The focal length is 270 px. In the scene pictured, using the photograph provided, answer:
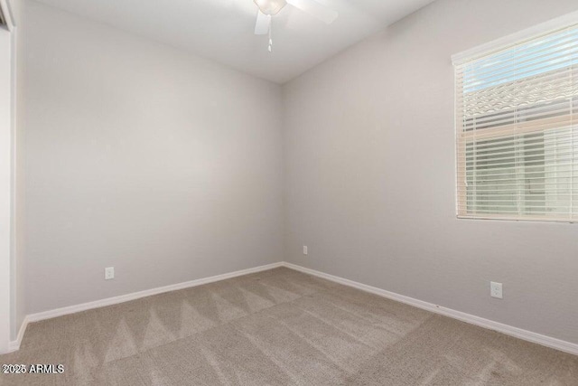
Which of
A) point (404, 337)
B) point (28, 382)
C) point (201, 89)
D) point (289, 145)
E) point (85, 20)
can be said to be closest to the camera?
point (28, 382)

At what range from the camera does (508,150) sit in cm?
211

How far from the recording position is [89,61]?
2.63 meters

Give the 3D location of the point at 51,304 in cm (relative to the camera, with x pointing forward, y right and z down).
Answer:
(242, -212, 99)

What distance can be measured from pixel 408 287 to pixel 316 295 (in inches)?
36.6

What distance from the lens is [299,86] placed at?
3.90 metres

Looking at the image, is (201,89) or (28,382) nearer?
(28,382)

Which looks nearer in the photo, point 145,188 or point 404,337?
point 404,337

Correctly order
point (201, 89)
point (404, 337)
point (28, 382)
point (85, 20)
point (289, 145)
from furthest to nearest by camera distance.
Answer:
point (289, 145) → point (201, 89) → point (85, 20) → point (404, 337) → point (28, 382)

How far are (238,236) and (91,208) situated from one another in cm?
169

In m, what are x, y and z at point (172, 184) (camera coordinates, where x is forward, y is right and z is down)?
(3.12, -1.34, -0.09)

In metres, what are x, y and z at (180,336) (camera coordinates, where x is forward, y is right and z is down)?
(2.07, -0.83, 1.09)

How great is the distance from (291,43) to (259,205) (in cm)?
210

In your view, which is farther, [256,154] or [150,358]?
[256,154]

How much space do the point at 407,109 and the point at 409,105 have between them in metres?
0.04

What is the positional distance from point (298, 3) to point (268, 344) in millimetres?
2481

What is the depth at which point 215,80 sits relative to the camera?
137 inches

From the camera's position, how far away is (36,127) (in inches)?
93.0

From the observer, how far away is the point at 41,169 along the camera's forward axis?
2.39m

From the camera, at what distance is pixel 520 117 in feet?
6.73

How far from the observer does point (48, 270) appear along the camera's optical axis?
2408 millimetres

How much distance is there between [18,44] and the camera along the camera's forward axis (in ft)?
6.82

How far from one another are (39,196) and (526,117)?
158 inches
